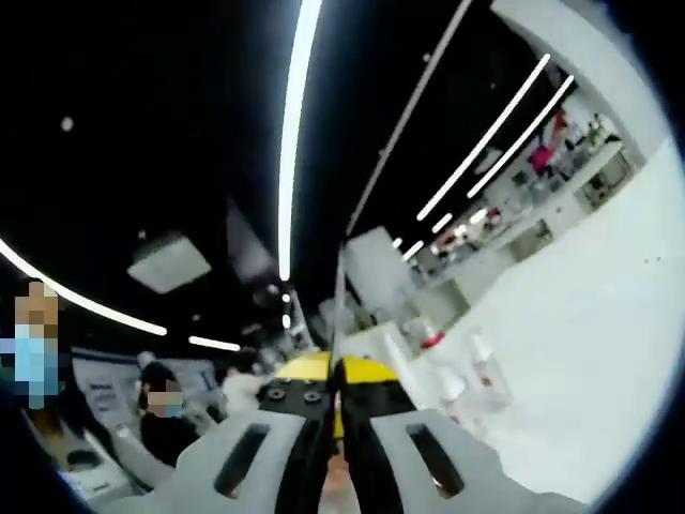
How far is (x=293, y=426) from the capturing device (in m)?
0.05

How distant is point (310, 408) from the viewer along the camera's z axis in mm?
64

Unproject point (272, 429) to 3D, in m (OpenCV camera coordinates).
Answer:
(-0.019, 0.050, 0.050)

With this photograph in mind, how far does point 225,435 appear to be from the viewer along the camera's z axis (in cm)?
4.5

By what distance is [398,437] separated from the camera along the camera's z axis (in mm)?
47

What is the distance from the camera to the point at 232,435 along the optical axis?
1.77 inches

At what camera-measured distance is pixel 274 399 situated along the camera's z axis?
6.7 cm

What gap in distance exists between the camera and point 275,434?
0.159 feet

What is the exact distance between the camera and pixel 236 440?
44 millimetres

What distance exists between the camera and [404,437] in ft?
0.15
